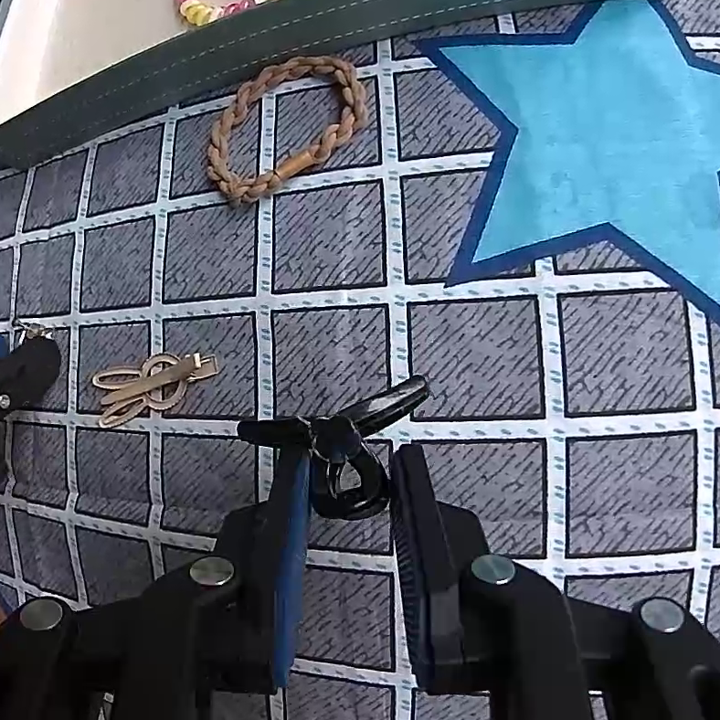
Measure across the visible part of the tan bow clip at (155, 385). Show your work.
Actual size ≈ 1.9 cm
Opposite edges: (147, 358), (163, 411)
Apparent size = √((163 - 147)² + (411 - 358)²) = 55 px
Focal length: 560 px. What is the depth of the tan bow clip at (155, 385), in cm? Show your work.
Distance from the camera = focal length · actual size / apparent size = 560 · 1.9 / 55 = 19.3 cm
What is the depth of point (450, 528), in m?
0.09
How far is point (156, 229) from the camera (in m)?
0.20
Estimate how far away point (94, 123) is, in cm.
20.5
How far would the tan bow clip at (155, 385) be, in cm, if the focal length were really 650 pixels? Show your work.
Distance from the camera = focal length · actual size / apparent size = 650 · 1.9 / 55 = 22.5 cm
